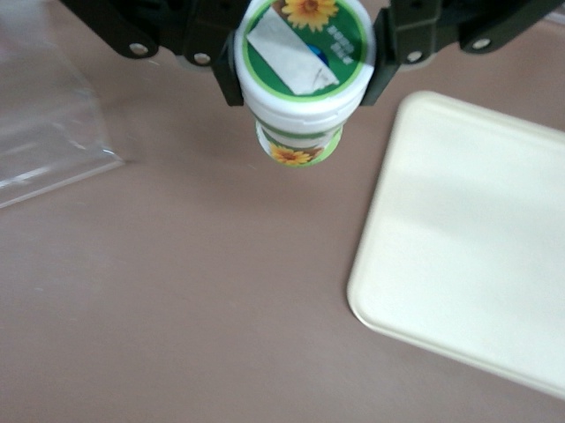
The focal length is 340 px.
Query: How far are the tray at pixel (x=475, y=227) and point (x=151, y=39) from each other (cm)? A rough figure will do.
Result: 37 cm
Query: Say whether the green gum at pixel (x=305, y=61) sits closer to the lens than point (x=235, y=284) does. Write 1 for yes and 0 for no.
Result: 1
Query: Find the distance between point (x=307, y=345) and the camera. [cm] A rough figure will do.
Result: 34 cm
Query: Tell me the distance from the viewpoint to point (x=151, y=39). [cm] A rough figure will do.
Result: 10 cm
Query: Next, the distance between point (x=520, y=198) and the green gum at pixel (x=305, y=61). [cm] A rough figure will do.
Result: 36 cm
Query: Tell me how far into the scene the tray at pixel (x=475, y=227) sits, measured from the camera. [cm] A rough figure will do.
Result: 36 cm
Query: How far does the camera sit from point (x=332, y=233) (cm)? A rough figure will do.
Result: 36 cm
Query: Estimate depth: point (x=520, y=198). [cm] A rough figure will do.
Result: 37 cm
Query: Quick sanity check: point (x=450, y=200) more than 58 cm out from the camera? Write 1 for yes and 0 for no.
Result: 0
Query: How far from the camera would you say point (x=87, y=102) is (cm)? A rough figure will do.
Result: 39 cm
